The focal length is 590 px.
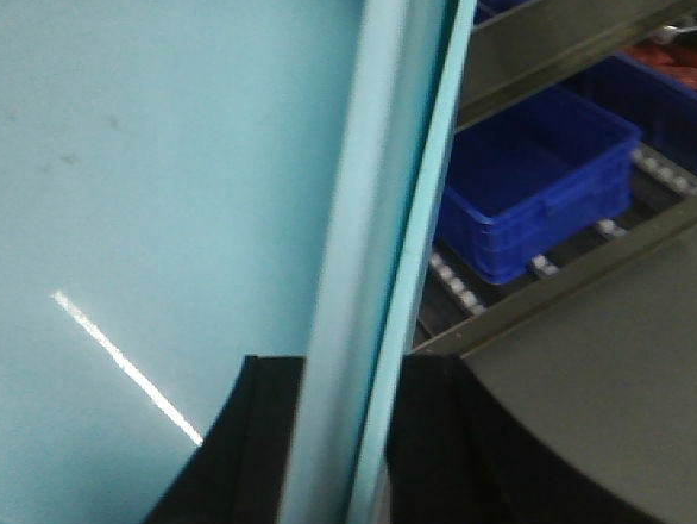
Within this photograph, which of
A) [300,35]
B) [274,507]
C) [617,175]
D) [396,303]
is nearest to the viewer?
[274,507]

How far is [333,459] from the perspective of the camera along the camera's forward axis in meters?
0.082

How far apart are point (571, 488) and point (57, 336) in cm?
18.5

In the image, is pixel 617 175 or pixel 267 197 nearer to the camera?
pixel 267 197

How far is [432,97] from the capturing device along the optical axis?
10.2 cm

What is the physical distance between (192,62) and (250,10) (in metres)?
0.024

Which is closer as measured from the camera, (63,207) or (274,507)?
(274,507)

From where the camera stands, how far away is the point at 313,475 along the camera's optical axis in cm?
7.9

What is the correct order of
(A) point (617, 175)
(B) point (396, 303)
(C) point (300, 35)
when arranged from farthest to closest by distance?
(A) point (617, 175), (C) point (300, 35), (B) point (396, 303)

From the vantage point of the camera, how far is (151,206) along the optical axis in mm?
198

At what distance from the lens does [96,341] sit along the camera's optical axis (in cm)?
20.6

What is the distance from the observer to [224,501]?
7.5cm

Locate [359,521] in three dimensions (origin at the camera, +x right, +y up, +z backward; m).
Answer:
(0.002, -0.038, -0.090)

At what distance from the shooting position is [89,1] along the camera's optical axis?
6.98 inches

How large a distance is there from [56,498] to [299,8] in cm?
18.4

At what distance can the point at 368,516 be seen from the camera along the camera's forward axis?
0.092 meters

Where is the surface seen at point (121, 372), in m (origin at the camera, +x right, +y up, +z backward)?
(-0.078, -0.038, -0.206)

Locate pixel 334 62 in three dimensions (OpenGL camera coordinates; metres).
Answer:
(-0.004, 0.061, -0.177)

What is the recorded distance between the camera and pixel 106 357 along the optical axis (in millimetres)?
207

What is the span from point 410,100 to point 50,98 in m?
0.146

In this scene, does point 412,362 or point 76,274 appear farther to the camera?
point 76,274

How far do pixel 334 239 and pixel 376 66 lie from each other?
25 mm

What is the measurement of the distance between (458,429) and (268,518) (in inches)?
1.22
